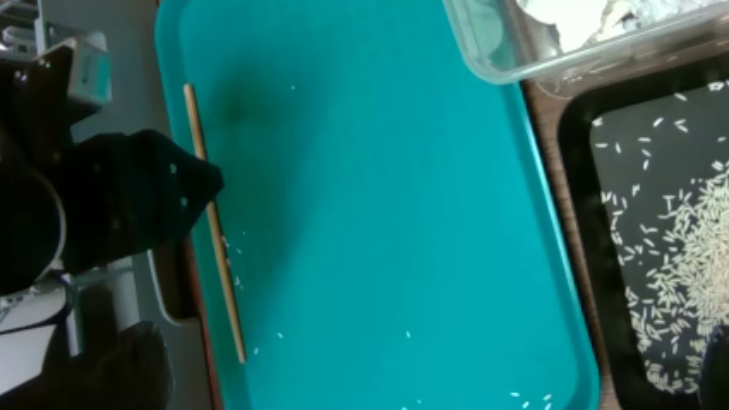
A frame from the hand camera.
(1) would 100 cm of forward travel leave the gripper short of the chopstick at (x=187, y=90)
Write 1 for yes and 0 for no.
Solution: 0
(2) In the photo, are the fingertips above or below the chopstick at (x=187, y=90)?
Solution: Below.
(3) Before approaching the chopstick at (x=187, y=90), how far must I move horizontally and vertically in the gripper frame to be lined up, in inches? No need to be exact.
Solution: Left by 8 in; down by 3 in.
